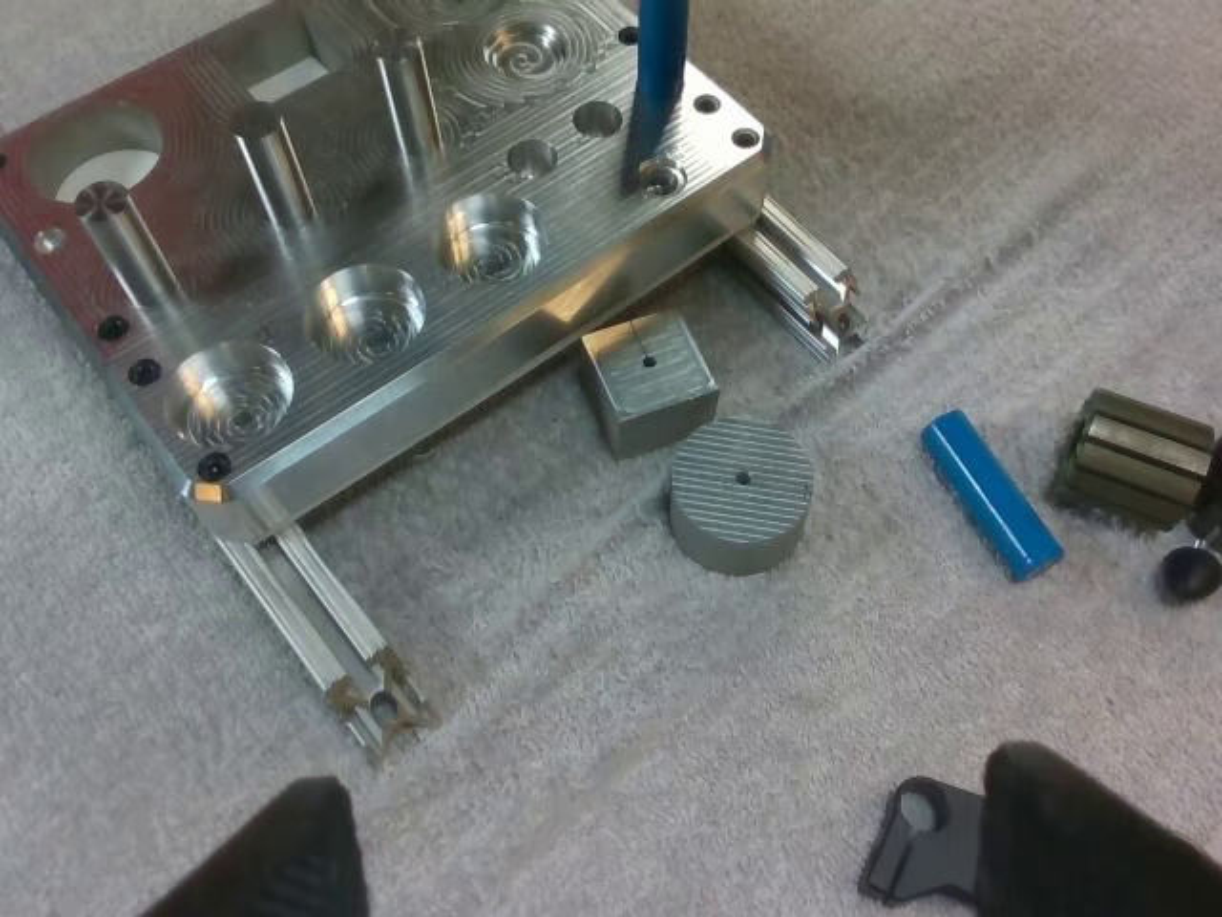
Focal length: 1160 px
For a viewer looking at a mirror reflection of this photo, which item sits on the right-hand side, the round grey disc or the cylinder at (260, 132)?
The cylinder
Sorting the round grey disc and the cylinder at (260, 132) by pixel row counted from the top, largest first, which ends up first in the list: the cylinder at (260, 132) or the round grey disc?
The round grey disc
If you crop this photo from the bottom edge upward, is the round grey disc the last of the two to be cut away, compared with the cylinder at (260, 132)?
No
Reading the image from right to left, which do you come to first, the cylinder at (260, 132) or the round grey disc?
The round grey disc
